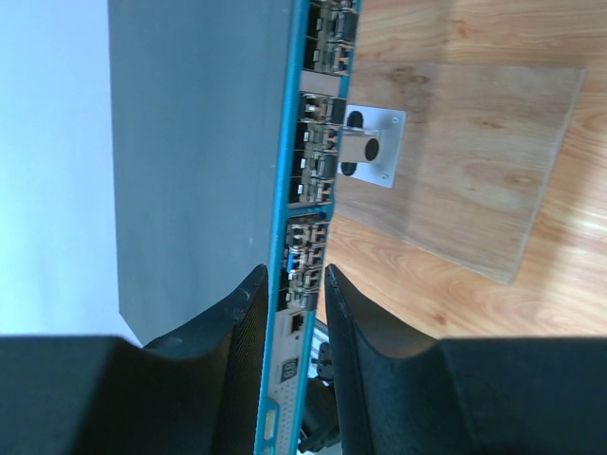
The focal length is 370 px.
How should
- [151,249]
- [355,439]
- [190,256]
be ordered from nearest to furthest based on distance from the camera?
[355,439], [190,256], [151,249]

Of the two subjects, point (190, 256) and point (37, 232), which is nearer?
point (190, 256)

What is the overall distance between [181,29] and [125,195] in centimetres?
19.5

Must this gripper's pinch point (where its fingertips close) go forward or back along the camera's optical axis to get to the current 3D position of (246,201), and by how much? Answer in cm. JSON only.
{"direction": "forward", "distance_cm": 6.4}

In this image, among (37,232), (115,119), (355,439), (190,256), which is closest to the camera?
(355,439)

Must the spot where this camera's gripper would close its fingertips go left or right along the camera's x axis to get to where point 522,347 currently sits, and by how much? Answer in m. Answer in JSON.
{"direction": "right", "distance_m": 0.022}

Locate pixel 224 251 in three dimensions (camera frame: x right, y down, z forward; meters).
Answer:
(-0.049, 0.017, 0.239)

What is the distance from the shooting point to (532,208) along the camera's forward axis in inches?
14.68

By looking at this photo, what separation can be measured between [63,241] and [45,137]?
147mm

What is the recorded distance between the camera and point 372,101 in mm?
502

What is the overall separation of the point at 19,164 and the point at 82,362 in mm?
560

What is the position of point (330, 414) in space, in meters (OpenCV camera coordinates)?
(0.042, 0.255, 0.493)

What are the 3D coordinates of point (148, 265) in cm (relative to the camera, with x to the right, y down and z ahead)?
(-14.6, 3.9, 35.4)

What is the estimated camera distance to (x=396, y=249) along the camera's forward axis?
518mm

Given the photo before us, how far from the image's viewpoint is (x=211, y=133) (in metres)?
0.232

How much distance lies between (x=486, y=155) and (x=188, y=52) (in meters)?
0.321

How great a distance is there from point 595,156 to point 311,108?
12.22 inches

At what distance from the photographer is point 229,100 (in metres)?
0.213

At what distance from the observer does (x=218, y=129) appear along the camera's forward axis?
0.226 meters

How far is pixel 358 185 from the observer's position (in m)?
0.538

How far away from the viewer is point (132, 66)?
0.324 meters

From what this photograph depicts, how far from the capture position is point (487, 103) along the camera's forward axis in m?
0.391

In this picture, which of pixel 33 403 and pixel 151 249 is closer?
pixel 33 403

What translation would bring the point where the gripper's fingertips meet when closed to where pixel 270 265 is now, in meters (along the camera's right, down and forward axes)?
(-0.015, 0.002, 0.053)

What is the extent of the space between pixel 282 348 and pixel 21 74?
47.5cm

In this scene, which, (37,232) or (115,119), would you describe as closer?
(115,119)

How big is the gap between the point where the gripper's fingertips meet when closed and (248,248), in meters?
0.074
